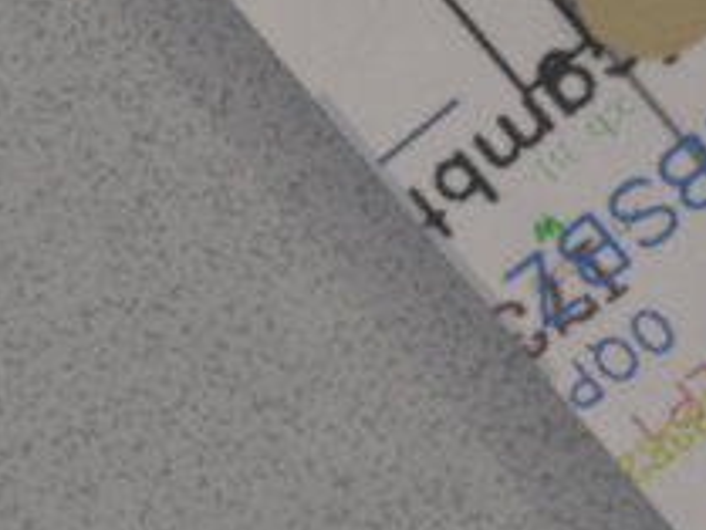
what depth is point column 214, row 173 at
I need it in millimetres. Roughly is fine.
274 millimeters.
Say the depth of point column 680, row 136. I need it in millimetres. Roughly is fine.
262 millimeters.
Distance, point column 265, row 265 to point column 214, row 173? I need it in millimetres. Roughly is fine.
20 millimeters.
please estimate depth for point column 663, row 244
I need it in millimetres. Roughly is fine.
265 millimeters.
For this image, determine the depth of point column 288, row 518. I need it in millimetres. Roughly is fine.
285 millimeters.
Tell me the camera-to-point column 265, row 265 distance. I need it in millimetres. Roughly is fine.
277 millimeters.
